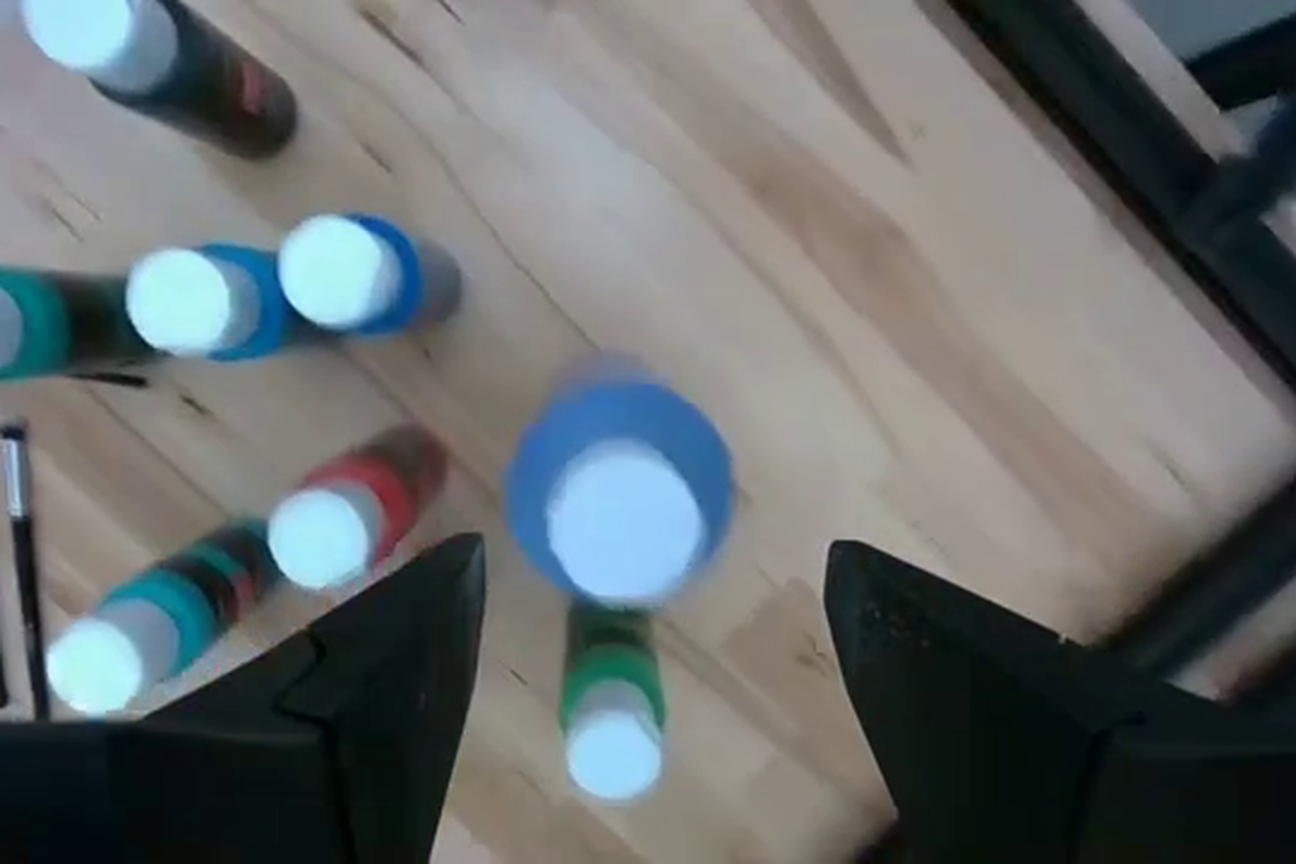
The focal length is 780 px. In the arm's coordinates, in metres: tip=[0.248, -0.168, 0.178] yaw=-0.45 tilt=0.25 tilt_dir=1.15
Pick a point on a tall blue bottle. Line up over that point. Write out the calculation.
Tall blue bottle: pixel (615, 495)
Spot straight below the gripper: (647, 516)
Gap right in the image ≈ -0.005 m
Gap up in the image ≈ 0.003 m
Image right, in the arm's axes = (cos(yaw), sin(yaw)) = (cos(-0.45), sin(-0.45)) = (0.900, -0.435)
Image up, in the arm's axes = (-sin(yaw), cos(yaw)) = (0.435, 0.900)
Move = gap right · image right + gap up · image up = -0.005 · (0.900, -0.435) + 0.003 · (0.435, 0.900) = (-0.003, 0.005) m
Target = tip + move = (0.248, -0.168) + (-0.003, 0.005) = (0.245, -0.163) m
Length of the move = √((-0.003)² + 0.005²) = 0.006 m
Lined up already (within 0.02 m)? 0.006 < 0.02, so yes
